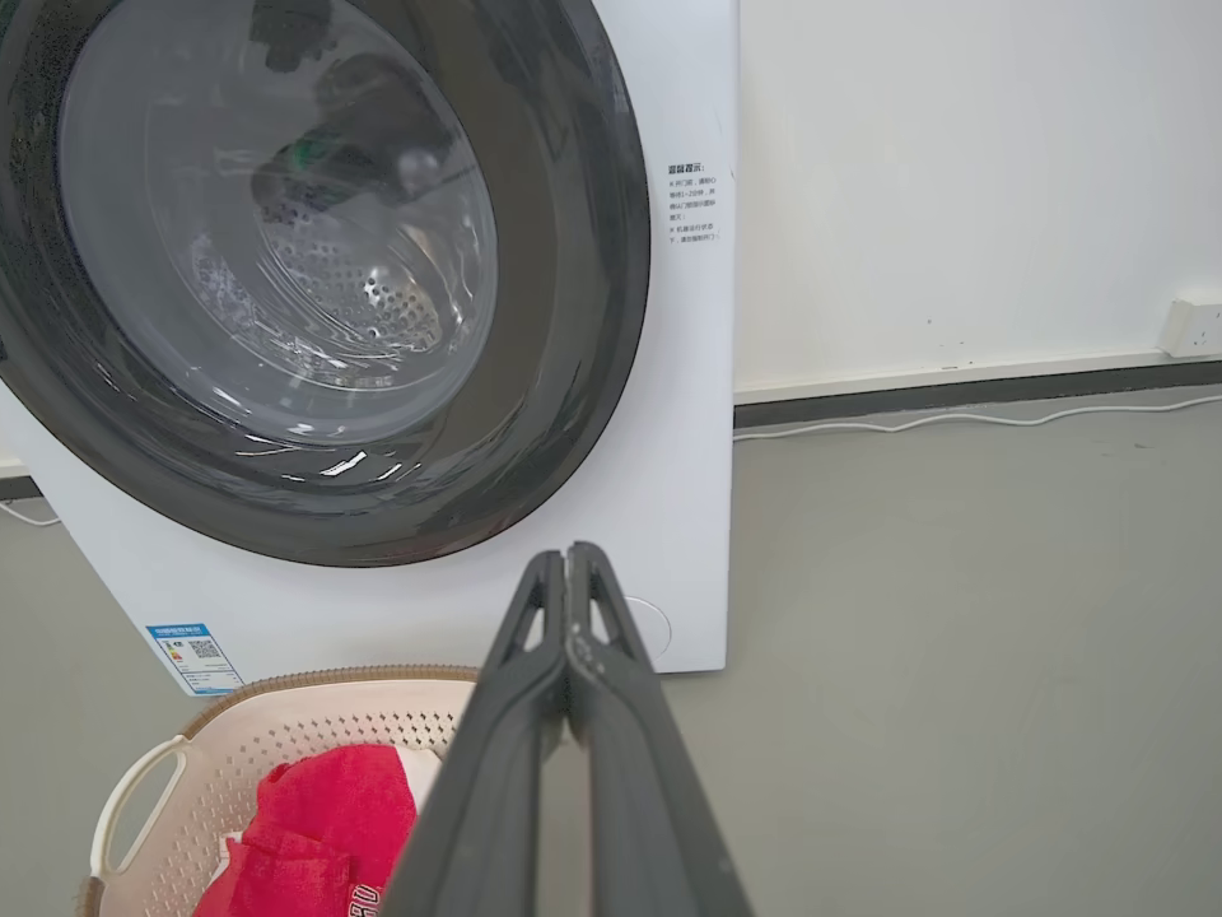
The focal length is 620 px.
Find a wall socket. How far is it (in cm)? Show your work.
Location: (1203, 326)
Endpoints: (1190, 356), (1213, 290)
Apparent size = sqrt((1213 - 1190)^2 + (356 - 290)^2) = 70 px
True size ≈ 10.7 cm
Depth = focal length * true size / apparent size = 620 * 10.7 / 70 = 94.8 cm
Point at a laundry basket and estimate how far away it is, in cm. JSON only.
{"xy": [290, 739], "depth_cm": 57.1}
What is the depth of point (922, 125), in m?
0.85
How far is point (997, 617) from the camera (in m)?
0.69
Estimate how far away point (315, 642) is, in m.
0.65
